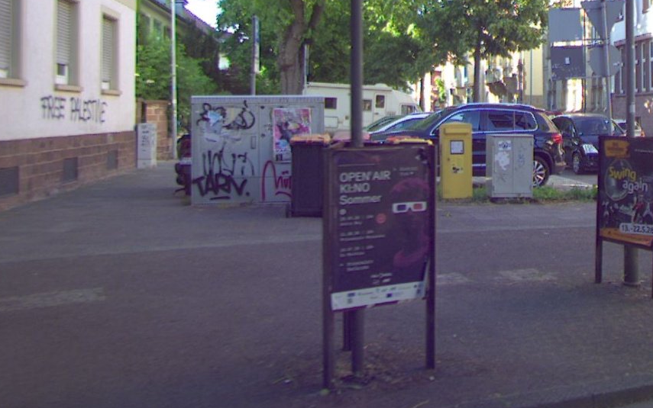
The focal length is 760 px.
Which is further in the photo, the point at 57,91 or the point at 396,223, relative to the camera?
the point at 57,91

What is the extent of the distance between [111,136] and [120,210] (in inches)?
248

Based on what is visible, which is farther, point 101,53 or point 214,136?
point 101,53

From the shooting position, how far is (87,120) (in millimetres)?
15783

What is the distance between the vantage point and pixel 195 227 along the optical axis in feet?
31.4

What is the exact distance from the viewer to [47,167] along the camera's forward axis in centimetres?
1361

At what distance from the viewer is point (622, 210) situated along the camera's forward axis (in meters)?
6.16

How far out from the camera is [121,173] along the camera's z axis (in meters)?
17.6

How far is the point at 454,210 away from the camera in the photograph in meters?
11.0

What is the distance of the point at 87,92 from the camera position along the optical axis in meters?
15.7

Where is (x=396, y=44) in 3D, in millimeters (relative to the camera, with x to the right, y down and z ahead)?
(3554, -7783, 38177)

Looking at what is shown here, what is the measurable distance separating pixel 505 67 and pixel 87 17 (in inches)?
2030

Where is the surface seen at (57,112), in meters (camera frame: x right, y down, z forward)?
(-4.56, -1.58, 14.14)

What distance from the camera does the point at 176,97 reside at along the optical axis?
77.5 ft

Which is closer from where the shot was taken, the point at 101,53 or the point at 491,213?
the point at 491,213

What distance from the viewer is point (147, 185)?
591 inches

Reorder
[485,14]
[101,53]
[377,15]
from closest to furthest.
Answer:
[101,53] → [485,14] → [377,15]

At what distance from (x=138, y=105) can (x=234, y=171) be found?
11990 mm

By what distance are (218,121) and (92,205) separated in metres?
2.13

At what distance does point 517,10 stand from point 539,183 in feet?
36.8

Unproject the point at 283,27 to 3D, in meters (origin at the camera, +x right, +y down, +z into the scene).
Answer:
(-1.60, -6.44, 29.03)

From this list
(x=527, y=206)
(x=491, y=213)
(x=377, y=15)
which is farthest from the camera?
(x=377, y=15)

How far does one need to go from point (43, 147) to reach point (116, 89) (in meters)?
4.49
